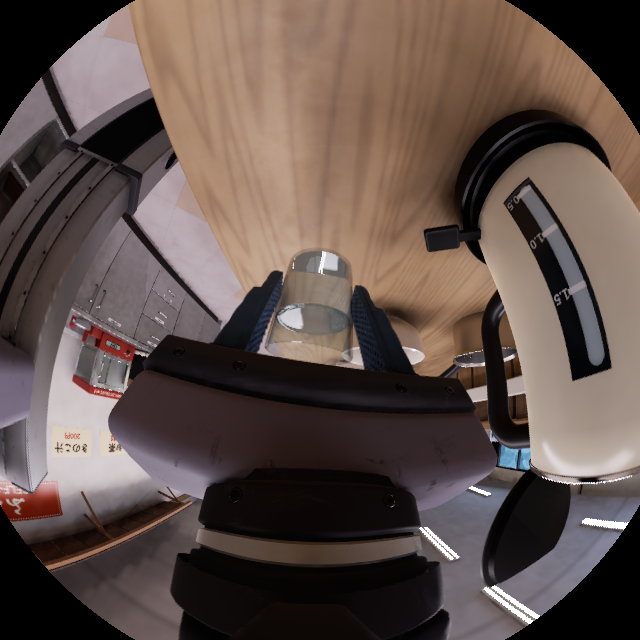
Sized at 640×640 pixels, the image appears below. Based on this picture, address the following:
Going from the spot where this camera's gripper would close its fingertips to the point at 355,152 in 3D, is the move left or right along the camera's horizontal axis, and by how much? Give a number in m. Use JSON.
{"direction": "right", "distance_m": 0.029}

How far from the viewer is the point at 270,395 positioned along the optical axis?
0.207 ft

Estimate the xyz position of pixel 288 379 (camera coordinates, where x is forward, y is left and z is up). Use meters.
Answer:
(0.071, 0.010, -0.019)

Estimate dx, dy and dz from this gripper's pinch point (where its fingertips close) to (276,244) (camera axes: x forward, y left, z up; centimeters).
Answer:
(3.8, 4.8, 5.9)

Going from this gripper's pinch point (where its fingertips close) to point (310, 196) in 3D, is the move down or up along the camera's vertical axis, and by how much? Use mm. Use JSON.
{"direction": "up", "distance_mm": 82}

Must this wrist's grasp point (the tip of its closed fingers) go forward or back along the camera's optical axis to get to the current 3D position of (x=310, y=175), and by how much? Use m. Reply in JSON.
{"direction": "back", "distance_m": 0.050}

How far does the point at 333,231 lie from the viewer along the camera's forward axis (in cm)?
21.6

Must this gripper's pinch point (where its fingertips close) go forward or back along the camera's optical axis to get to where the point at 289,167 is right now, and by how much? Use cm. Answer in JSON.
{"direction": "back", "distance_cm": 5.6}

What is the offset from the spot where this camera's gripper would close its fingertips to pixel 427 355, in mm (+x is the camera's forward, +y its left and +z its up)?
(382, -313, -131)

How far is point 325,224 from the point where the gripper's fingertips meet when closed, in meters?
0.068

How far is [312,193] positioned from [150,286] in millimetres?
1973

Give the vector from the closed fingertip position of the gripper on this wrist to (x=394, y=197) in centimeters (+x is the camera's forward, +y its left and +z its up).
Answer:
(-4.1, -6.7, 7.8)

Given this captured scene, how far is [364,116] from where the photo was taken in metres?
0.103

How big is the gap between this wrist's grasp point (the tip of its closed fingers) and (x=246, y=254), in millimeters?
123

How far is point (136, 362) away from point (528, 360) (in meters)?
2.637

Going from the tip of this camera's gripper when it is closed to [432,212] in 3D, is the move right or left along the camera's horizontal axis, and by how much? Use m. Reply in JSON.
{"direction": "right", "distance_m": 0.106}

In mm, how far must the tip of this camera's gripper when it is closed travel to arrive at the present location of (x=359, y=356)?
272

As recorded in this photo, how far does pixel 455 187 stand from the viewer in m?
0.137

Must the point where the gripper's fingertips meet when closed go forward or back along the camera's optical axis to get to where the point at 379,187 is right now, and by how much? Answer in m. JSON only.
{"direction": "back", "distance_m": 0.047}

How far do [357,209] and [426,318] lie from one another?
10.41 inches
